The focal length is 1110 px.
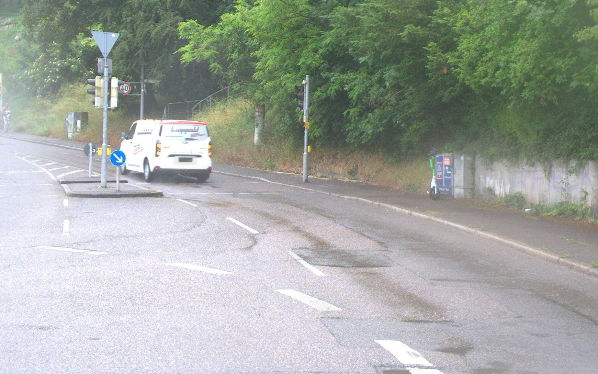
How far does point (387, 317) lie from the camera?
10.6m

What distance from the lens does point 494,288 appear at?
13176mm

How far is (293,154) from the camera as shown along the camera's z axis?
40206 millimetres

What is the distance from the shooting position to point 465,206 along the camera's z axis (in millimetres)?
25458

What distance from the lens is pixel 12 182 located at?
33296 millimetres

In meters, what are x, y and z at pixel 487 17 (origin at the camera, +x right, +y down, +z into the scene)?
(3.68, -3.30, 21.67)

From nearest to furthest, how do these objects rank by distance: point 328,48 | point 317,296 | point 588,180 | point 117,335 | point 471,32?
point 117,335
point 317,296
point 588,180
point 471,32
point 328,48

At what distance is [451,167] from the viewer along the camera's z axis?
28.6 m

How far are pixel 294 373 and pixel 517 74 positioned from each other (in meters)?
14.1

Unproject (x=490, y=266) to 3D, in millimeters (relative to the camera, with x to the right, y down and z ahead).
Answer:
(2664, 1093, 15456)

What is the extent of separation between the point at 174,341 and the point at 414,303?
3333 millimetres

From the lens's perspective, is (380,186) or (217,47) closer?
(380,186)

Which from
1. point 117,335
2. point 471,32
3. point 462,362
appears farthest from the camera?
point 471,32

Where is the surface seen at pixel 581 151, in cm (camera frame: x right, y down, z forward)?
(557, -69, 2189)

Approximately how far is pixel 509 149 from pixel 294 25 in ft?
45.7

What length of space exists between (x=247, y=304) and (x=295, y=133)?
30.2 metres

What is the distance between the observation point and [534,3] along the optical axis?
19.2 meters

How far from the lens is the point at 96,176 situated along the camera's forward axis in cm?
3427

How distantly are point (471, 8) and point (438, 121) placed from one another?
4269 millimetres

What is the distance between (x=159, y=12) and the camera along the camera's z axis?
5198 centimetres

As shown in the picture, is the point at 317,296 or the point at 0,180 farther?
the point at 0,180

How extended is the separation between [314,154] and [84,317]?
94.1 ft
